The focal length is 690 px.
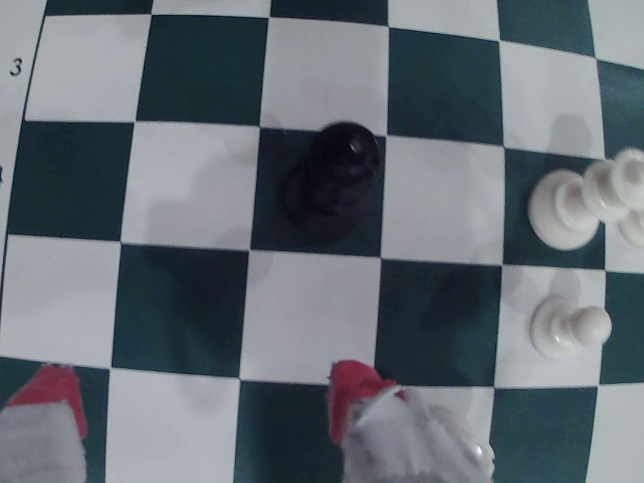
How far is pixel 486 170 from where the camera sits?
20.4cm

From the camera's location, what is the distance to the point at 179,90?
0.200 m

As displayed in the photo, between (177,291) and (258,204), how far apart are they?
3.4cm

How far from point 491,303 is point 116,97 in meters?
0.129

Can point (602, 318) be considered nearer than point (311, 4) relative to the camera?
Yes

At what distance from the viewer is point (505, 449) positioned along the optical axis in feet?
0.631

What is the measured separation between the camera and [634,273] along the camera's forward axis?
0.203m

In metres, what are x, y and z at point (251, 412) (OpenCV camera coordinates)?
(-0.019, 0.048, 0.189)

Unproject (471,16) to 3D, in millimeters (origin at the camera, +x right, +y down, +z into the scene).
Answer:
(51, -74, 211)

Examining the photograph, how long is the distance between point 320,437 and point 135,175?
9.3 cm

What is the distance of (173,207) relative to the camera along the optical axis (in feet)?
0.641

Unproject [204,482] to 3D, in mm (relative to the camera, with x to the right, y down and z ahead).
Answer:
(-33, 69, 185)

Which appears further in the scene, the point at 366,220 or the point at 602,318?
the point at 366,220

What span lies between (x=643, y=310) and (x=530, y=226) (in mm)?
51

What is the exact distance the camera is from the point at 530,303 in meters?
0.199

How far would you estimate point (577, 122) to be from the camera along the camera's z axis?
0.209 meters

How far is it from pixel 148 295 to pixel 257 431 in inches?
1.97

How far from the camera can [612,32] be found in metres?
0.215

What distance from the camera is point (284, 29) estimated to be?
206 mm

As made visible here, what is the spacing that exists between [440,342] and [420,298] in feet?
0.047

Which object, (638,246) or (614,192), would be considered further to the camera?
(638,246)
